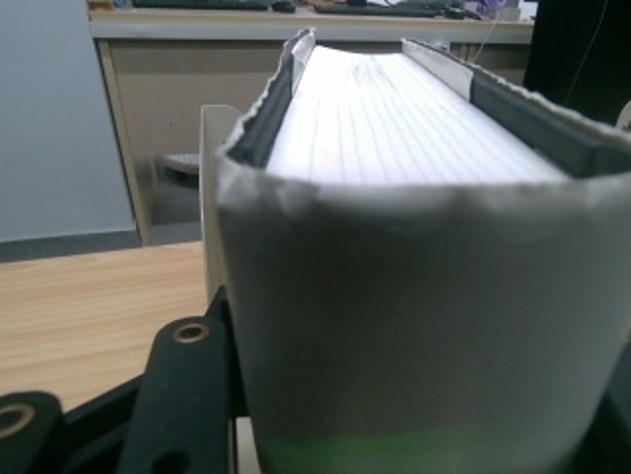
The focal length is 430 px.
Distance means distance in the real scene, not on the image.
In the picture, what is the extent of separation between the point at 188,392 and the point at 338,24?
1446 mm

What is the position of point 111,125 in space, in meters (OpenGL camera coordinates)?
(-0.610, 0.334, -1.295)

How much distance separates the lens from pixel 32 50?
1.151 metres

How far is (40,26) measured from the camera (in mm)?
1134

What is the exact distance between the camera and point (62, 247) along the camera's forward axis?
1.429m

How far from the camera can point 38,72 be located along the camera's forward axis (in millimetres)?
1175

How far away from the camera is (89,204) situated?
1387 millimetres

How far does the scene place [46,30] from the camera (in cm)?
114.1

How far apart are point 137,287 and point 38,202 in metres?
1.216

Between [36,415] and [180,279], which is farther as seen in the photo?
[180,279]

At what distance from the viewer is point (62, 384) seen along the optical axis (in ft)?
0.904

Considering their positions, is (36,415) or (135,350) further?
(135,350)

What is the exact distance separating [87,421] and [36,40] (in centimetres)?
139.5

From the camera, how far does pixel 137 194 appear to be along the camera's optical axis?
4.683 ft

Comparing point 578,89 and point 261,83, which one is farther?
point 578,89

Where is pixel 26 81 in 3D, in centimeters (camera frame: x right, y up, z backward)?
(-78.5, 42.2, -117.9)

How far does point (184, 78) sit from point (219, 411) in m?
1.392
